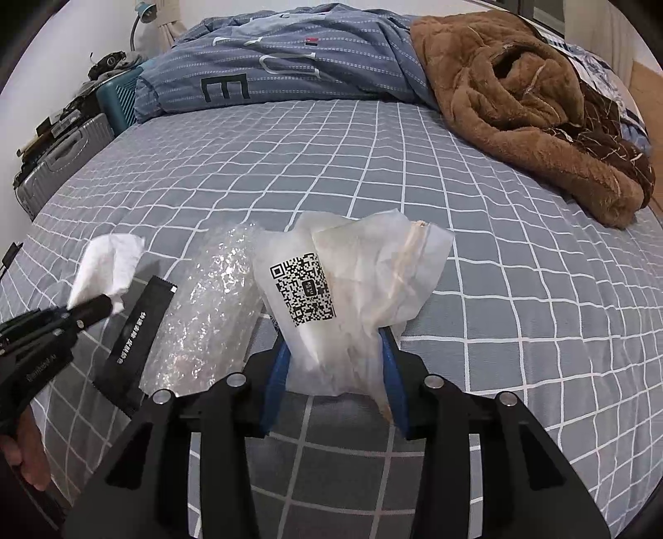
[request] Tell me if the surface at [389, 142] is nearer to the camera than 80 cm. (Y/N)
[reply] Y
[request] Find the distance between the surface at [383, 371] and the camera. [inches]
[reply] 3.7 in
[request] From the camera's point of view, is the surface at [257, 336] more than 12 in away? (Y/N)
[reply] N
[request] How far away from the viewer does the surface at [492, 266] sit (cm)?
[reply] 19.7 cm
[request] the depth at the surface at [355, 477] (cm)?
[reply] 10.6 cm
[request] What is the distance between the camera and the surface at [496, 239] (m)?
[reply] 0.221 m
